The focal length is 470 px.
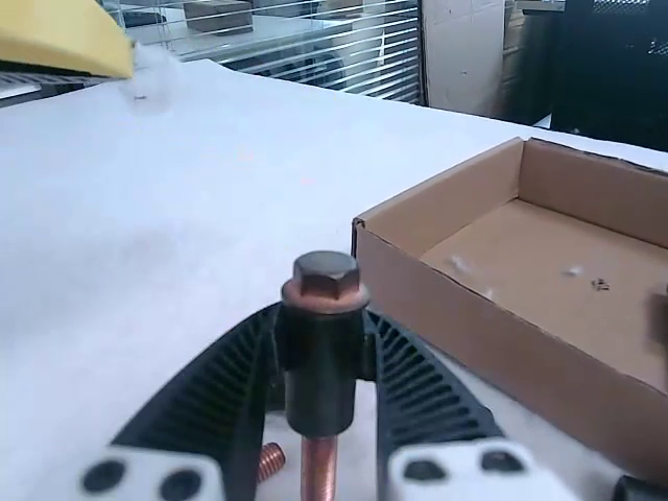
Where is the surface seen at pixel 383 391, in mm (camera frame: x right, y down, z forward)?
(8, 28, 95)

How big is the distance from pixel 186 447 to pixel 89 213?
11.83 inches

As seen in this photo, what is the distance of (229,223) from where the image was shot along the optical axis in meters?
0.311

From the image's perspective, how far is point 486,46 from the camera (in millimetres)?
1003

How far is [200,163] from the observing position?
1.321ft

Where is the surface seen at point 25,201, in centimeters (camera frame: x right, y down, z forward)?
(-23.9, -3.7, 35.3)

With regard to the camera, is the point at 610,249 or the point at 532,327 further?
the point at 610,249

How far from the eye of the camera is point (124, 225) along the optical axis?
1.031 ft

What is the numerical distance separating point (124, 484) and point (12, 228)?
12.54 inches

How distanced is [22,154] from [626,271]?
498 mm

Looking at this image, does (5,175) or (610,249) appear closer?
(610,249)

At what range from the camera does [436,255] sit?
0.821 feet

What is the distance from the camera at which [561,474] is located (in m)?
0.155

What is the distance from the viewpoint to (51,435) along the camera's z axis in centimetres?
17.6

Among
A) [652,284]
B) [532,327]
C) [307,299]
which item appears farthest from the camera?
[652,284]

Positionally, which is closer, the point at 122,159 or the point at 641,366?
the point at 641,366

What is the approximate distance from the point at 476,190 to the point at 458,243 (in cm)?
3.3

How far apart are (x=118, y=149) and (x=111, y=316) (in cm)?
25.8

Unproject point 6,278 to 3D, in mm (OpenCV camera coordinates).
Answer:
(-193, 15, 268)

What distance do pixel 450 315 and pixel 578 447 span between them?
0.062m

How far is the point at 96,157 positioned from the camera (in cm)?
42.8

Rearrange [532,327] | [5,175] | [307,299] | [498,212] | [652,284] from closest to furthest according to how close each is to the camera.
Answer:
[307,299], [532,327], [652,284], [498,212], [5,175]

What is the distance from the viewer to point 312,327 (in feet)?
0.361
